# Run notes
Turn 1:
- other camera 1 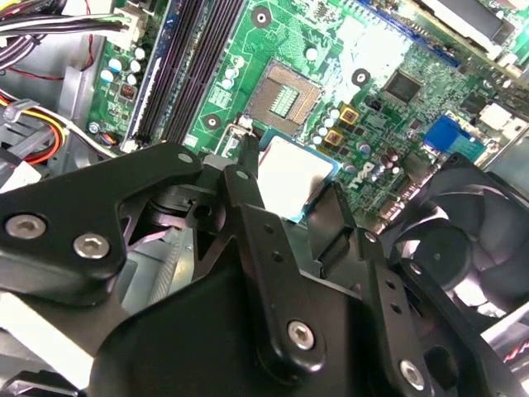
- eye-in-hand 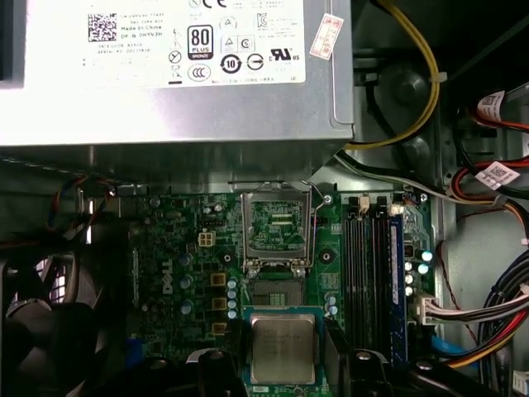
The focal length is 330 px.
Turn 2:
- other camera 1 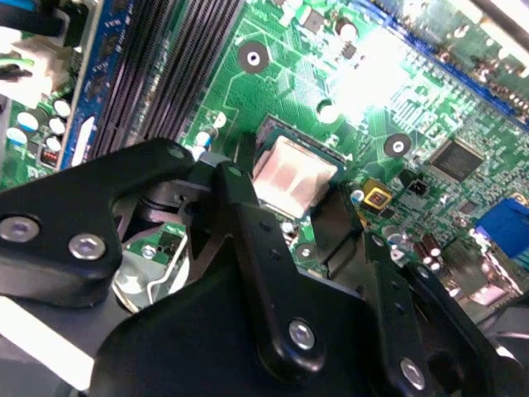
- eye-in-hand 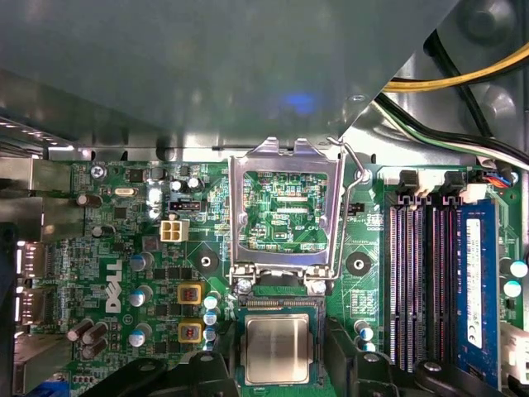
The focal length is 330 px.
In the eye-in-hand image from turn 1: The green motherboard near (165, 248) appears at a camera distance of 25.0 cm.
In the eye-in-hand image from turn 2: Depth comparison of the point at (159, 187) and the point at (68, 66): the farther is the point at (159, 187).
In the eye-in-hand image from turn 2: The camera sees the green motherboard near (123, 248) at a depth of 16.4 cm.
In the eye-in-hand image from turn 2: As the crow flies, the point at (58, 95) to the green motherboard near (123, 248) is 8.7 cm.
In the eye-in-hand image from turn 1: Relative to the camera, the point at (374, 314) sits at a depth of 24.0 cm.
